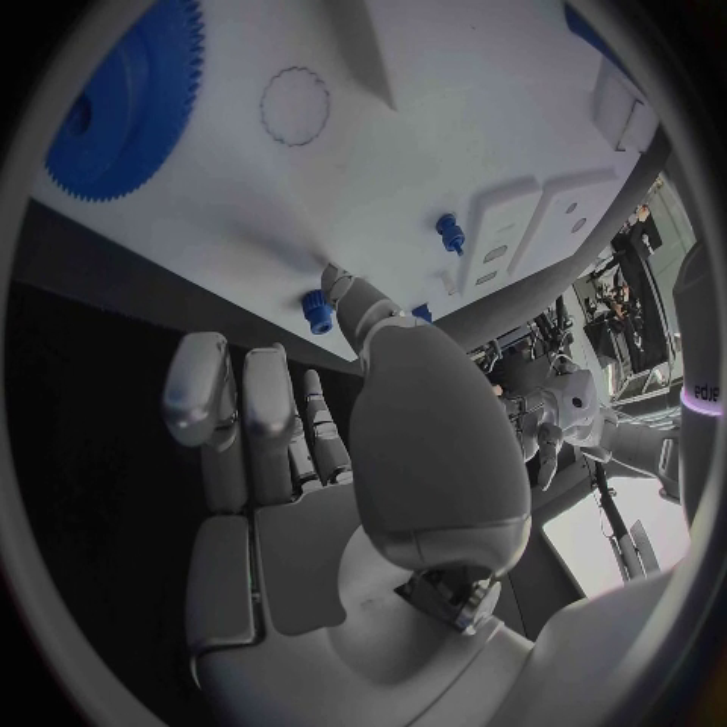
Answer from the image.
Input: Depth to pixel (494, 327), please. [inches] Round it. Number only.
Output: 18
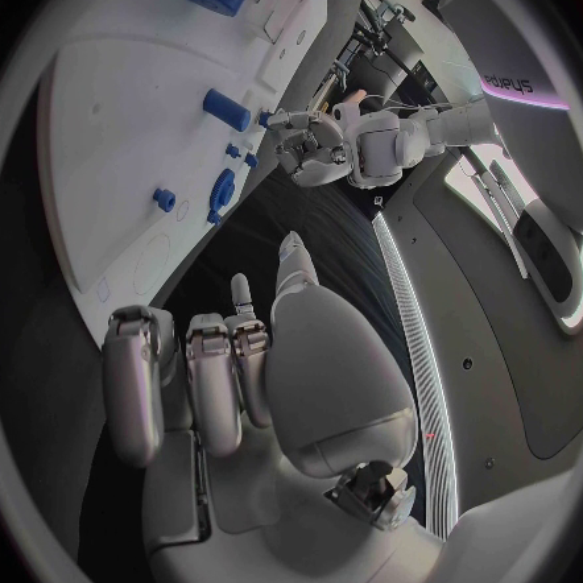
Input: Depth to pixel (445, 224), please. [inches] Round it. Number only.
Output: 64
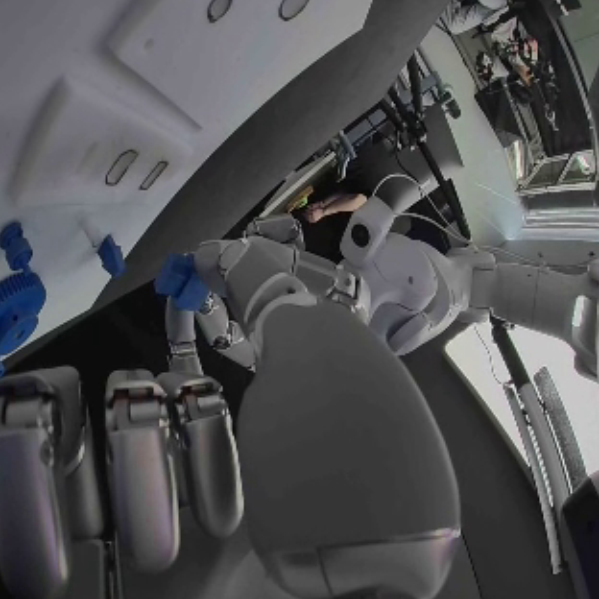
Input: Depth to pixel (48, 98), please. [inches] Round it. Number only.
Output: 2
